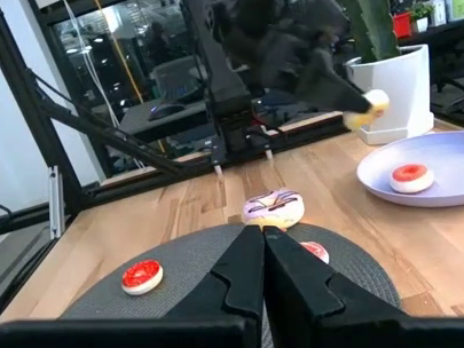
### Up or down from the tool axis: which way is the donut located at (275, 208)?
The gripper should go down.

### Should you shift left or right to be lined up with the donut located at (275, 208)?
Confirmed: right.

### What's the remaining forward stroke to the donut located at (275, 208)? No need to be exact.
About 33 cm along the axis.

